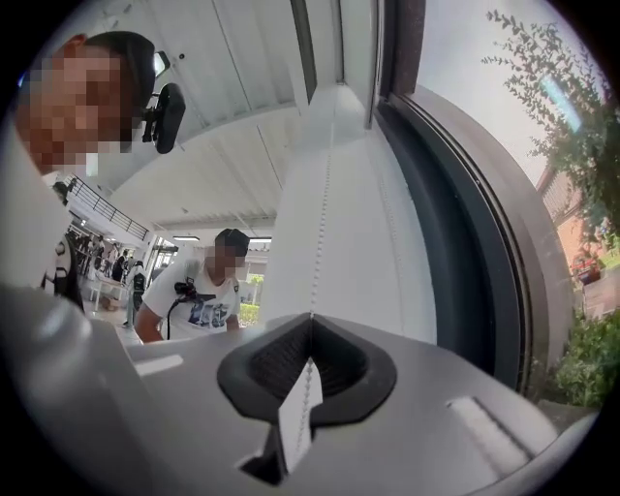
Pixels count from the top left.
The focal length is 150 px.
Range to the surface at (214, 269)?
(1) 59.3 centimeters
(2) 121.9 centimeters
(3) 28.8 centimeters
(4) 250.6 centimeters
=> 1
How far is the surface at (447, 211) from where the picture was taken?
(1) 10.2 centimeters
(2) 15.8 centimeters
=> 2
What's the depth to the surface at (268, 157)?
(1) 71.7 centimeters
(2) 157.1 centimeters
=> 2
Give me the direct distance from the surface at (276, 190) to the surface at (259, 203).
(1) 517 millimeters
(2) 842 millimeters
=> 1
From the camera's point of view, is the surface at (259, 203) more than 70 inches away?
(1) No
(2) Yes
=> 2
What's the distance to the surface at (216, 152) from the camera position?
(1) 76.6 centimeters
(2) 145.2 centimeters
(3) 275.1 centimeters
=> 2
